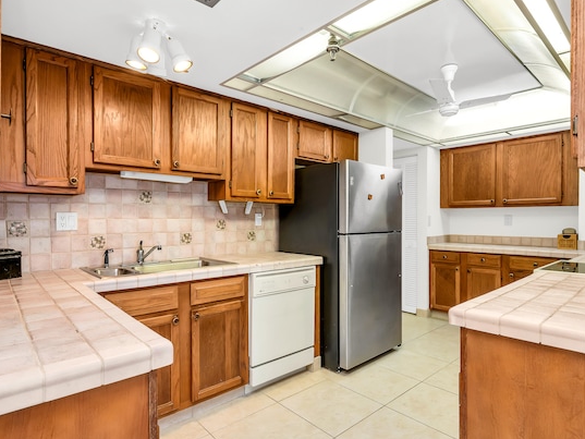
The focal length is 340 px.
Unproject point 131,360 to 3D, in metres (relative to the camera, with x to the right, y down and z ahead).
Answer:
(-0.38, 0.33, 0.79)

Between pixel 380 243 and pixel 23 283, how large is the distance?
2.42 m

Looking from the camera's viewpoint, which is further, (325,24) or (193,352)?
(193,352)

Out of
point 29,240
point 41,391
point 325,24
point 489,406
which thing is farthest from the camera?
point 29,240

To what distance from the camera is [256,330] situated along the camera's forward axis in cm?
234

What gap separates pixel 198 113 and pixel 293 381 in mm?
2072

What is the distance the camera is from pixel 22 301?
1.28 meters

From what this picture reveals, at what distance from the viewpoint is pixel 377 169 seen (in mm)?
2903

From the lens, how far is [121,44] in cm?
183

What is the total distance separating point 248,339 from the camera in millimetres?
2329

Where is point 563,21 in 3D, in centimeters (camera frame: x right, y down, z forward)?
(129, -94, 164)

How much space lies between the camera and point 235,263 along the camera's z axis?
7.77 feet

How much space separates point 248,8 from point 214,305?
1.65 metres

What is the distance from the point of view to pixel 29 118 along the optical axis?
1.80m

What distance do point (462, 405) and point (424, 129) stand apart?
120 inches

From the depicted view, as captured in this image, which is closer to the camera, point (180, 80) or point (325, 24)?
point (325, 24)

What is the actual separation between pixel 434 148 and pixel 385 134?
1269 millimetres

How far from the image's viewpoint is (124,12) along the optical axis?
5.11 ft

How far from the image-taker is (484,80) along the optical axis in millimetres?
2625

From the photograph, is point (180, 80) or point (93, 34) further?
point (180, 80)

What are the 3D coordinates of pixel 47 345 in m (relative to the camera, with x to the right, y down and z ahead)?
(-0.59, 0.31, 0.83)

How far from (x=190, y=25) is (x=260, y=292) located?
5.35 ft

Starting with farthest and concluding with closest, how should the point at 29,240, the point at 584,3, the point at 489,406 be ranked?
the point at 29,240 → the point at 489,406 → the point at 584,3
